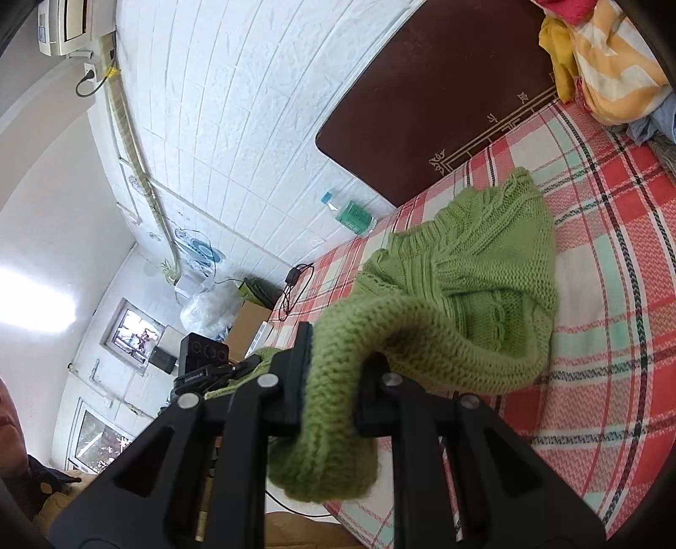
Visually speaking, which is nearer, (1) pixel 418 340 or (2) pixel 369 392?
(2) pixel 369 392

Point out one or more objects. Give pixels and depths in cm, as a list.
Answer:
- sweater (486, 270): 19.5 cm

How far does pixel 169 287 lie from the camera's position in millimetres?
2129

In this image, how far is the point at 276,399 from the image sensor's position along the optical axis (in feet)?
0.250

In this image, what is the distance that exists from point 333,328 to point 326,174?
22.50 inches

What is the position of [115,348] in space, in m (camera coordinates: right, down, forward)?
(-2.091, 0.792, 1.813)

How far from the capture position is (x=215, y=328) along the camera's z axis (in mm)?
1254

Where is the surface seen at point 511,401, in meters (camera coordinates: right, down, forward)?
(0.145, 0.107, 0.148)

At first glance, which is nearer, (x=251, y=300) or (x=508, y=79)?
(x=508, y=79)

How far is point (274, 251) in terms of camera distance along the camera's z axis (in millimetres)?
1071

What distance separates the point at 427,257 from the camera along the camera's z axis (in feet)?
1.104

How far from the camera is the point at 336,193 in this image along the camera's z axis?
2.142 feet

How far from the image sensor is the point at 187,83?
457mm

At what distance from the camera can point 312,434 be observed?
6.8 centimetres

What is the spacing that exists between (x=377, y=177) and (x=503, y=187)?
1.153ft

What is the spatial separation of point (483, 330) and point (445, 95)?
357mm

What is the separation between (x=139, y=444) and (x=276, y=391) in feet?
0.159
